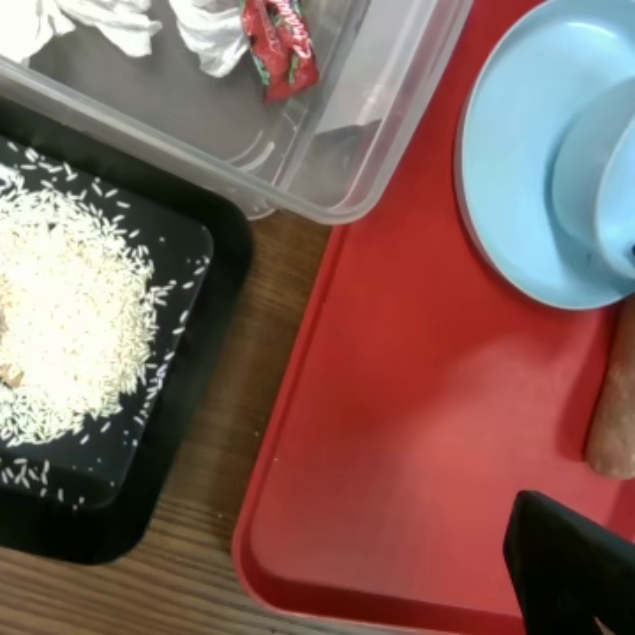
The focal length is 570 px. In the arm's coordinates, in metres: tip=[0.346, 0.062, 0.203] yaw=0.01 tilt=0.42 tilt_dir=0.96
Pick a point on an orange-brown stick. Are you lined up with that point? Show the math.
Orange-brown stick: pixel (623, 397)
Spot straight below the gripper: (129, 338)
Gap right in the picture: about 0.317 m
Gap up in the picture: about -0.046 m
Picture right, in the arm's axes = (cos(yaw), sin(yaw)) = (cos(0.01), sin(0.01)) = (1.000, 0.010)
Picture up, in the arm's axes = (-sin(yaw), cos(yaw)) = (-0.010, 1.000)
Move = gap right * picture right + gap up * picture up = 0.317 * (1.000, 0.010) + (-0.046) * (-0.010, 1.000) = (0.317, -0.043) m
Goal = tip + move = (0.346, 0.062) + (0.317, -0.043) = (0.663, 0.019) m
Length of the move = sqrt(0.317^2 + (-0.043)^2) = 0.320 m
Lined up (within 0.02 m)? 0.320 >= 0.02, so no
